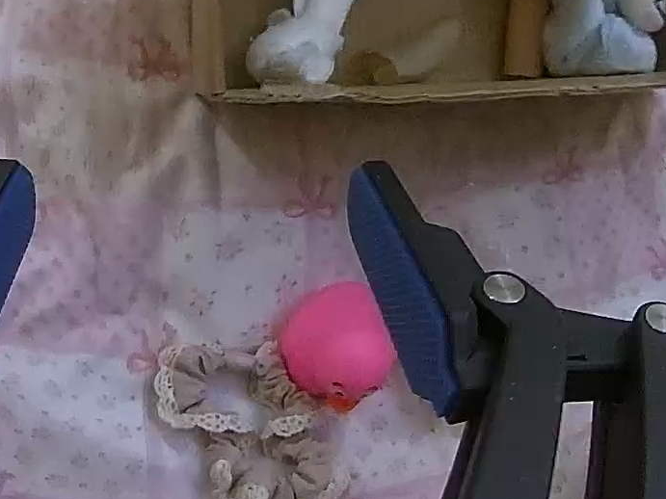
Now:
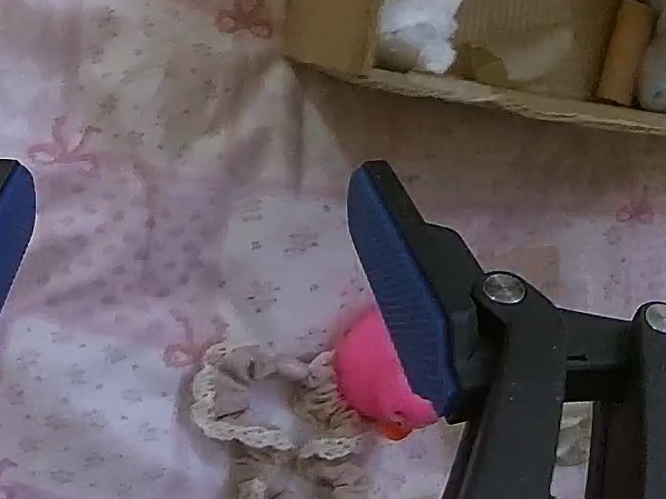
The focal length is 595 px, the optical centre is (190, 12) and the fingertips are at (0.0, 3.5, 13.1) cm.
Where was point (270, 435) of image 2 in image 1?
[227, 420]
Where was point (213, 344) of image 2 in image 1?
[165, 347]
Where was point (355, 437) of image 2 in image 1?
[307, 414]
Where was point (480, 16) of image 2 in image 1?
[367, 25]
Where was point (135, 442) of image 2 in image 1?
[112, 440]
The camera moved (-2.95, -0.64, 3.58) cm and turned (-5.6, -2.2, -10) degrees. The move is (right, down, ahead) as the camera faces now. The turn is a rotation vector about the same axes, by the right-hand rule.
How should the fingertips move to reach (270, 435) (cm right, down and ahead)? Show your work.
In image 1: (227, 420)
Lens distortion: too large to triangulate
Depth ≈ 15.5 cm
Right of the camera ≈ 2.6 cm
Down from the camera ≈ 13.7 cm
Offset = (right, down, depth) - fingertips = (2.6, 13.7, 15.5) - (0.0, 3.5, 13.1) = (2.6, 10.2, 2.4) cm
If I closed now, would that point be between the fingertips? no
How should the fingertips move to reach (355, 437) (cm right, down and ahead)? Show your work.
In image 1: (307, 414)
Lens distortion: too large to triangulate
Depth ≈ 15.4 cm
Right of the camera ≈ 5.4 cm
Down from the camera ≈ 14.1 cm
Offset = (right, down, depth) - fingertips = (5.4, 14.1, 15.4) - (0.0, 3.5, 13.1) = (5.4, 10.6, 2.3) cm
If I closed now, would that point be between the fingertips? no
